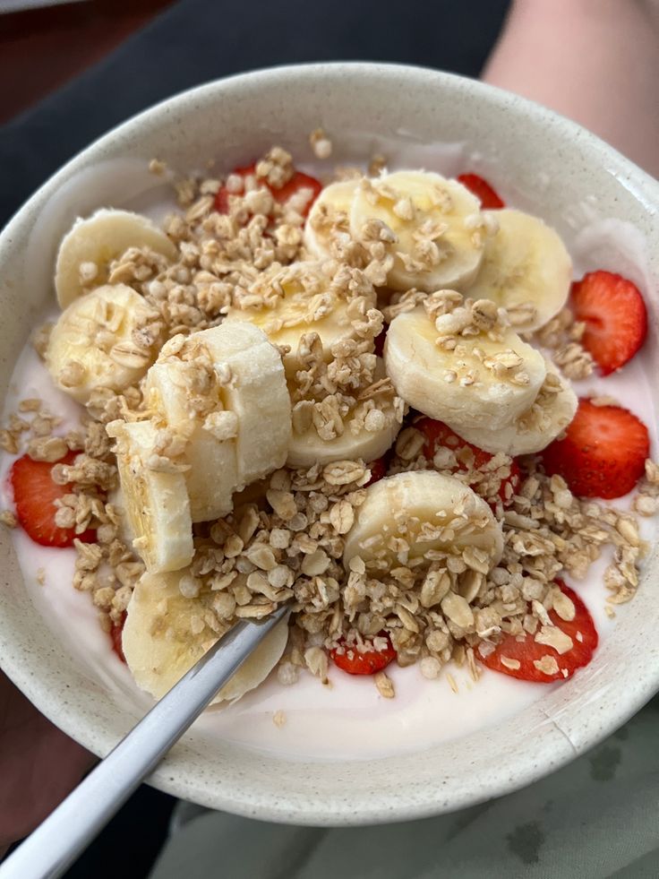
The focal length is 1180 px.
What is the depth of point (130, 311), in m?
0.261
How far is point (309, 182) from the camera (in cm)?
29.8
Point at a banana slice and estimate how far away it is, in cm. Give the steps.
Location: (184, 639)
Opposite edges: (127, 617), (270, 669)
Size in the image = √((270 - 127)² + (669 - 617)²) = 152 px
Real size ≈ 3.1 cm
Distance from the camera = focal length × real size / size in the image = 1180 × 3.1 / 152 = 24.1 cm
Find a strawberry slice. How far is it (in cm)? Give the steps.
Location: (541, 650)
Opposite edges: (492, 670), (594, 624)
Size in the image = √((594 - 492)² + (670 - 624)²) = 112 px
Real size ≈ 2.3 cm
Distance from the camera = focal length × real size / size in the image = 1180 × 2.3 / 112 = 24.2 cm
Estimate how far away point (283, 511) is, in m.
0.240
